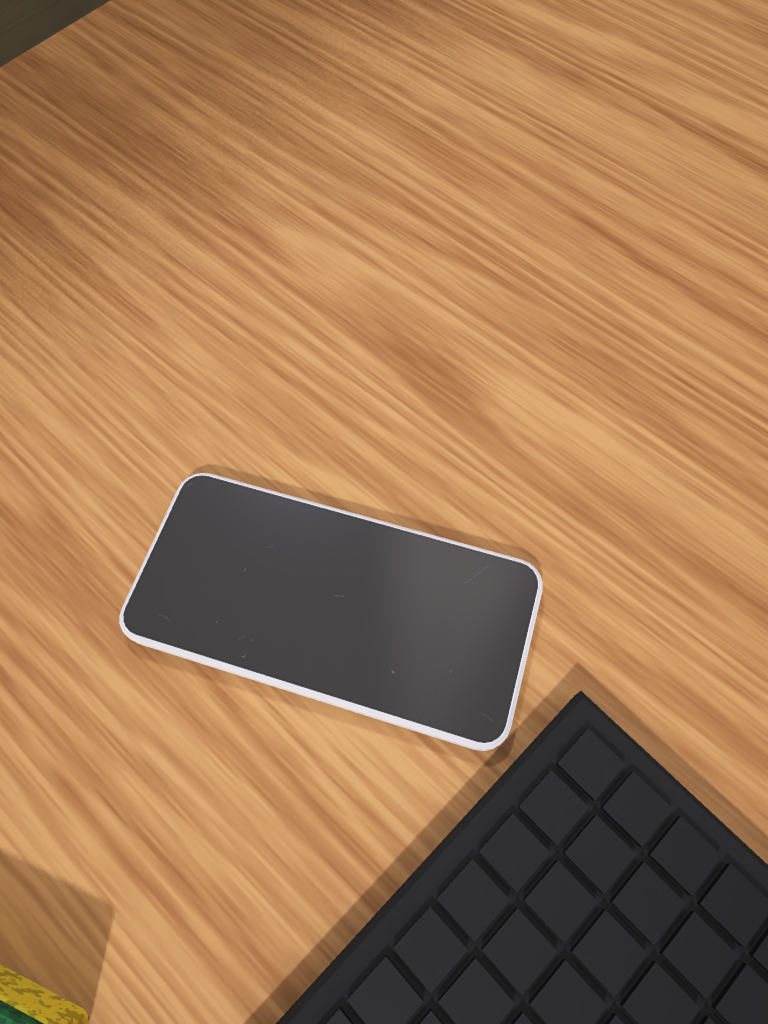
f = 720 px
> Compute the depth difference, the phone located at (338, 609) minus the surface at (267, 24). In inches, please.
-6 in
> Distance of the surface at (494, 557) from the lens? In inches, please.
11 in
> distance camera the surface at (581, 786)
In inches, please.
9 in
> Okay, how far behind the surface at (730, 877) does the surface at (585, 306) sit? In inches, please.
4 in
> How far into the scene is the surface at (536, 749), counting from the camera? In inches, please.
10 in
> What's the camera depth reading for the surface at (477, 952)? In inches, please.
9 in
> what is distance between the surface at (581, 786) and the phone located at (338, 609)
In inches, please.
4 in
